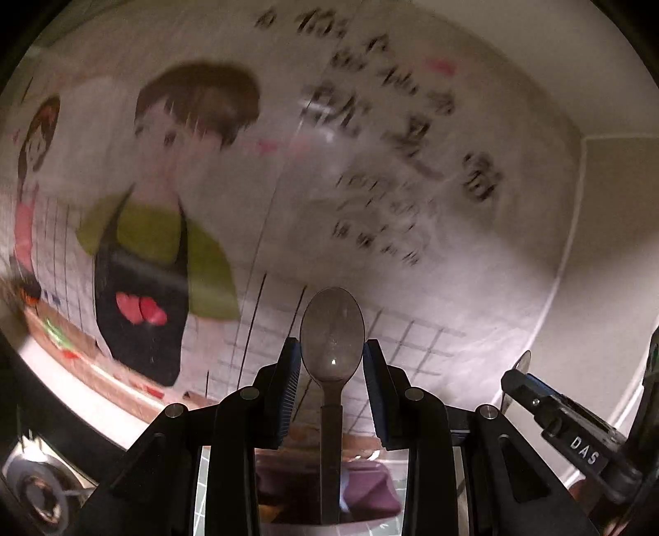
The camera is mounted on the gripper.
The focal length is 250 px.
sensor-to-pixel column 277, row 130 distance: 20.5 cm
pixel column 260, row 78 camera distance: 18.6 cm
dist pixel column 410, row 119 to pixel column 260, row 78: 15.6 cm
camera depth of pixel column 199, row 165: 20.8 cm
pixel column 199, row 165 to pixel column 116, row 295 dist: 19.9 cm
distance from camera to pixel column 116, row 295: 23.9 cm
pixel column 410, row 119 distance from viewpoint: 20.7 cm
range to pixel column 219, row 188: 21.6 cm
